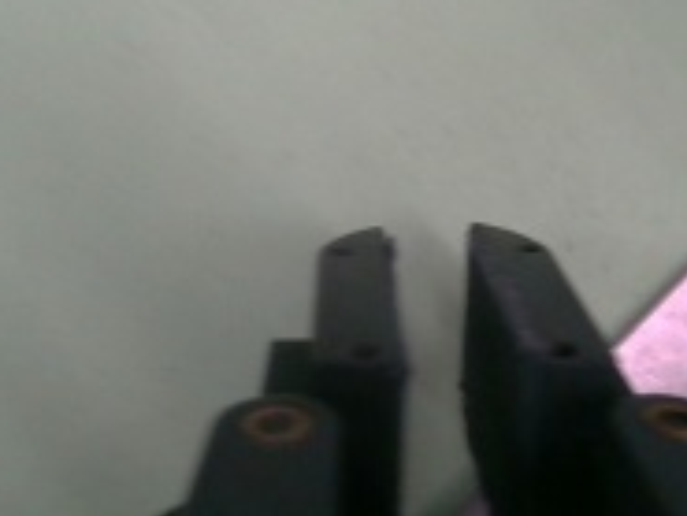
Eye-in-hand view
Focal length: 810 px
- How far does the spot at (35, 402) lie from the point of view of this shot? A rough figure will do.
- The spot at (35, 402) has a depth from the camera of 130 mm.
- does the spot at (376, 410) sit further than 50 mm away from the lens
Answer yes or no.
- Yes
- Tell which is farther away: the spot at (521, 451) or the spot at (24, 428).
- Comparing the spot at (24, 428) and the spot at (521, 451), the more distant object is the spot at (24, 428).
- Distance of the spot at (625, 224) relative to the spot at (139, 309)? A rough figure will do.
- The vector from the spot at (139, 309) to the spot at (625, 224) has a length of 77 mm.
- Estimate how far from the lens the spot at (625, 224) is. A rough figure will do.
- The range from the camera to the spot at (625, 224) is 121 mm.
